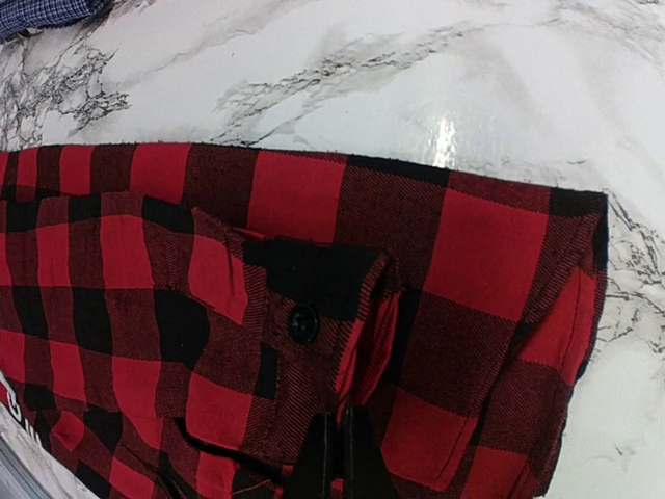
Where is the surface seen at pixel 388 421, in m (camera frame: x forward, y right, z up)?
(0.128, 0.025, -0.069)

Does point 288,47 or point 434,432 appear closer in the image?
point 434,432

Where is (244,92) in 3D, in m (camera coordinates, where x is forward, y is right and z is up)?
(0.162, -0.039, 0.076)

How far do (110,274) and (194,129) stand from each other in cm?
9.0

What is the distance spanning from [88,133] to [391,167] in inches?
8.16

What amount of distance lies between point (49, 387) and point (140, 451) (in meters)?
0.10

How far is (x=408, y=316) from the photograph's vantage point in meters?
0.13

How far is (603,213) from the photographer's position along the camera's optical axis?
0.330ft

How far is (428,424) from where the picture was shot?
0.395 ft

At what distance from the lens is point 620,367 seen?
0.11m

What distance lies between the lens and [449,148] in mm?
132

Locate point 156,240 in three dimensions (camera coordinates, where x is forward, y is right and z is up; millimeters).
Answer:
(157, -79, 3)

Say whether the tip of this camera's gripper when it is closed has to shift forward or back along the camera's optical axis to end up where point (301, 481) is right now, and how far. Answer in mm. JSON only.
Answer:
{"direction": "back", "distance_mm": 32}

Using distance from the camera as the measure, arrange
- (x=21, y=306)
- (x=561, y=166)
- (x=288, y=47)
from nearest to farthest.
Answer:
(x=561, y=166), (x=288, y=47), (x=21, y=306)

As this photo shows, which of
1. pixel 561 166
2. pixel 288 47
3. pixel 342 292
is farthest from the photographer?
pixel 288 47

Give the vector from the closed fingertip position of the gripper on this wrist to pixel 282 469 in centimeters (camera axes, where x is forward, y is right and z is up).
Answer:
(4.6, -2.0, -4.8)

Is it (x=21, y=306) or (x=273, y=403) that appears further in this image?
(x=21, y=306)

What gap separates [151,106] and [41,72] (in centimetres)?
19.9

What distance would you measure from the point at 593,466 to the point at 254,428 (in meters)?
0.15

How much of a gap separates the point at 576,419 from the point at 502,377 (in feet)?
0.15

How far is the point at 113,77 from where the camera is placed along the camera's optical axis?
0.20 metres

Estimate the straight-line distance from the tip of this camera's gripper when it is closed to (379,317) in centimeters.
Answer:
3.6

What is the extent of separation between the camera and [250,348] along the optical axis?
134mm

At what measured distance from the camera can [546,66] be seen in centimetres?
11.8

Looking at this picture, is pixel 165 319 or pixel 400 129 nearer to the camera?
pixel 400 129

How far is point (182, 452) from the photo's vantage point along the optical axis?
5.86 inches

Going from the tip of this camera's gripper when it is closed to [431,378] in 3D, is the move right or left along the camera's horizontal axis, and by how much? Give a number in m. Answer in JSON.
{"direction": "right", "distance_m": 0.039}
